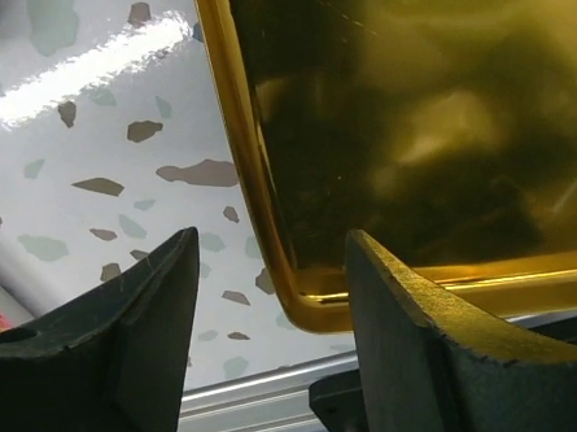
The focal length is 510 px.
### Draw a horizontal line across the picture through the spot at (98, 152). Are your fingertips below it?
yes

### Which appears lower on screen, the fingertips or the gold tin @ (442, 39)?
the fingertips

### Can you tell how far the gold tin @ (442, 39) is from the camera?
0.148 m

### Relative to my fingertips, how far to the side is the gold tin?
0.050 m to the right

